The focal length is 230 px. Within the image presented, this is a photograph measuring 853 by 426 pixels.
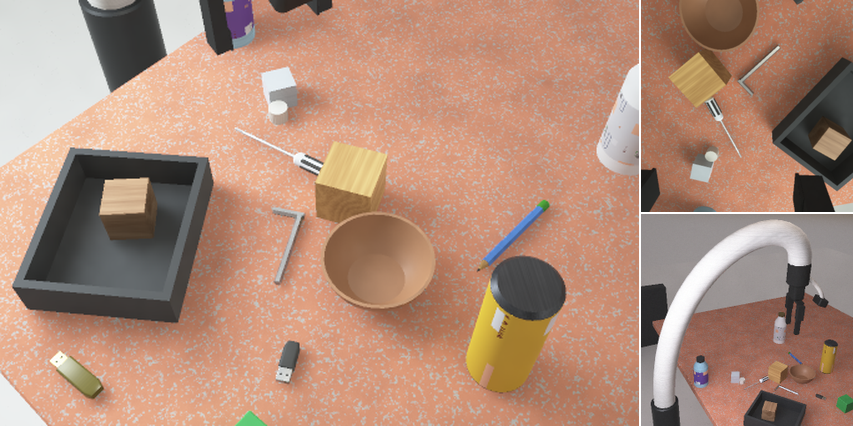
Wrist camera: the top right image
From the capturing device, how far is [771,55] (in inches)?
13.05

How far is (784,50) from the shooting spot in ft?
1.09

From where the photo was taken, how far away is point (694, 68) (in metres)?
0.30

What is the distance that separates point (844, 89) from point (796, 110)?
81 millimetres

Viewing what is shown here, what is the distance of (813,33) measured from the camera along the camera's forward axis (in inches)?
12.66

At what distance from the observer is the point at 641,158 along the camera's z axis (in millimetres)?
423

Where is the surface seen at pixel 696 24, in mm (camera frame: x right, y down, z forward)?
(-69, -112, 314)

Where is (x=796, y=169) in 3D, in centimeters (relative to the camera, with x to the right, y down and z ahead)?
(8.9, 11.5, 40.7)

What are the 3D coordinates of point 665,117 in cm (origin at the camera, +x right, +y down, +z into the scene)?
(-13.5, 1.9, 38.9)

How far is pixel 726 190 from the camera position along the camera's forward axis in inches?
17.14

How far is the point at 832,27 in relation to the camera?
316 millimetres

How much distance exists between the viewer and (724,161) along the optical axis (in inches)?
16.24

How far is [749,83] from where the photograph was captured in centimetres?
35.6
